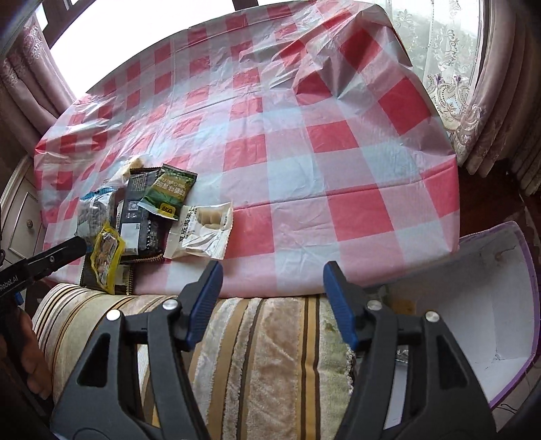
depth of the spot at pixel (169, 327)
[inches] Number only. 2.4
Would you say the spot at pixel (101, 253) is behind the spot at pixel (358, 77), depth-wise, from the camera's view? no
Work out how far the spot at pixel (179, 92) is from the camera's viewpoint. [inches] Number only. 15.7
In this picture, how far from the camera is the spot at pixel (141, 191)? [inches] Number only. 8.7
distance from camera to the spot at pixel (163, 175)? [inches] Number only. 9.0
Depth of the spot at pixel (98, 257) from the viewer? [inches] Number only. 7.2
